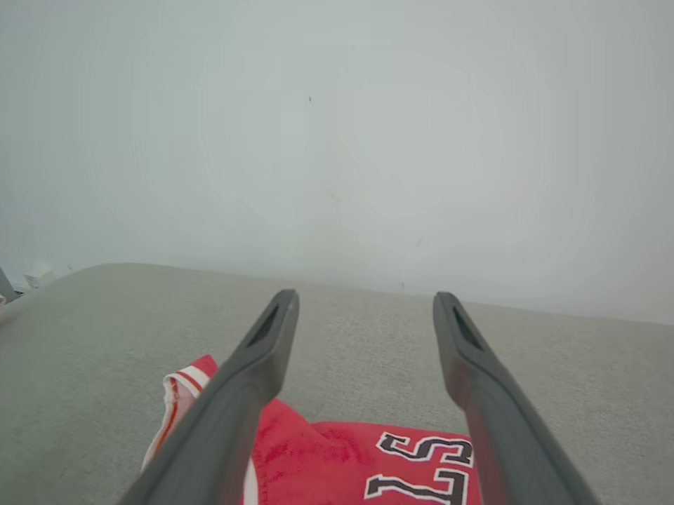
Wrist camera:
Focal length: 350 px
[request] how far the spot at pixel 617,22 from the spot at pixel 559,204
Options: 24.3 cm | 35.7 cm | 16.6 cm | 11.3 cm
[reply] 24.3 cm
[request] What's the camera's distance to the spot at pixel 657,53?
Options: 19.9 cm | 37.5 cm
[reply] 37.5 cm
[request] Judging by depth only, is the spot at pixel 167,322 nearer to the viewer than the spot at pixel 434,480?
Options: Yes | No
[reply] No
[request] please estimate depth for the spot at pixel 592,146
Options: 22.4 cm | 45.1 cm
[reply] 45.1 cm
